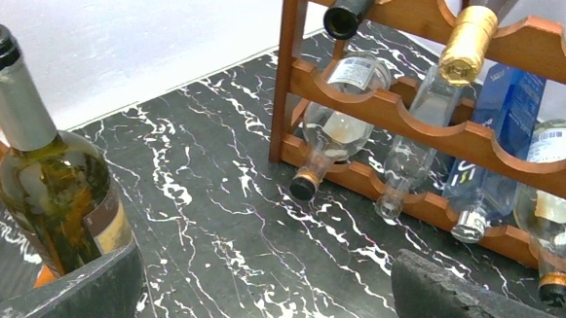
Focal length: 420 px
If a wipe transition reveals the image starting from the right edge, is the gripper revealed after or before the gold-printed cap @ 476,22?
After.

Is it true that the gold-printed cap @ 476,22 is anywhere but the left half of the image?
Yes.

